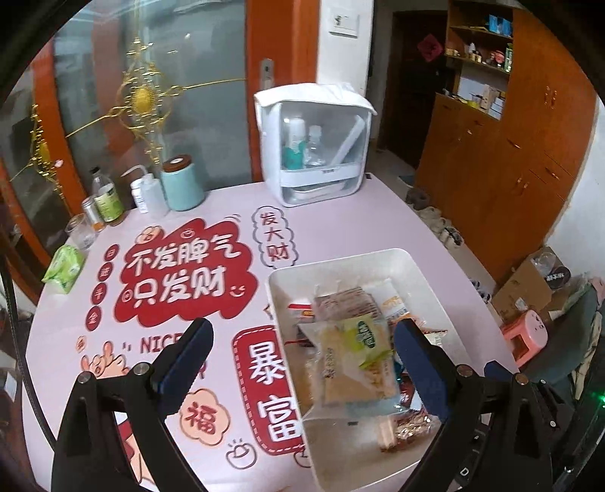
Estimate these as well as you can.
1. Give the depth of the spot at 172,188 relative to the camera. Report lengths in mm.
529 mm, roughly.
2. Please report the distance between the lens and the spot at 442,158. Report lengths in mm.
It's roughly 1620 mm from the lens.
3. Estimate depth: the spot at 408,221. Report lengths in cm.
Roughly 57.8 cm.
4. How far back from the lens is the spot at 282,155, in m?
Roughly 0.487 m.
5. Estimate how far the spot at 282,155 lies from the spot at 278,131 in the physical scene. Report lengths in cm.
approx 6.2 cm
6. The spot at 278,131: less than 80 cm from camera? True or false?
true
